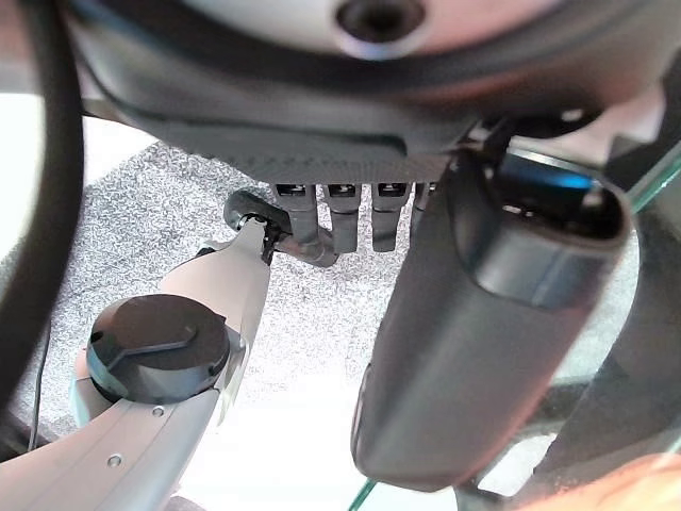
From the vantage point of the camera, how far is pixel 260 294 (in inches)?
13.42

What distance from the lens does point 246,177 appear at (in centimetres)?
54.8

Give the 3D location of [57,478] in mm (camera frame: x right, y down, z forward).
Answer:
(-137, 97, 144)

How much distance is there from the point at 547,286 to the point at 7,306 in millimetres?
173

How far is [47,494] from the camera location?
13.7 cm

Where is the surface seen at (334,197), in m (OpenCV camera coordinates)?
(-0.009, -0.029, 0.132)

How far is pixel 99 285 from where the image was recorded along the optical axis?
25.44 inches

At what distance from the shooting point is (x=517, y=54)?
0.043 metres

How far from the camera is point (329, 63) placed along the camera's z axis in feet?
0.146

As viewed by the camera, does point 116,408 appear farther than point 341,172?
Yes

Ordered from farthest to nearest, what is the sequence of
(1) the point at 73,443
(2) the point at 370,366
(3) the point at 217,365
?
(3) the point at 217,365
(1) the point at 73,443
(2) the point at 370,366

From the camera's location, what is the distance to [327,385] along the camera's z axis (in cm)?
78.3

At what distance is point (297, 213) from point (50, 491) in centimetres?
16.6

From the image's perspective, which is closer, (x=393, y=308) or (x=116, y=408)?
(x=393, y=308)

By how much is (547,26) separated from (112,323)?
0.262m

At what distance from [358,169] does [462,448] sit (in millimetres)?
64

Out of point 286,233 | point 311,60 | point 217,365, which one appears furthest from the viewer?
point 286,233

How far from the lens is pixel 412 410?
2.53 inches

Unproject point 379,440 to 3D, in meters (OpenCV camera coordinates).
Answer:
(0.005, 0.041, 0.076)

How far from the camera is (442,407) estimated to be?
0.196 feet

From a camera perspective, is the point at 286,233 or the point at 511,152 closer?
the point at 511,152

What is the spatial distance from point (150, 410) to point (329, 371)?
23.55 inches

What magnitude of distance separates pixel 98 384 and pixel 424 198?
8.69 inches
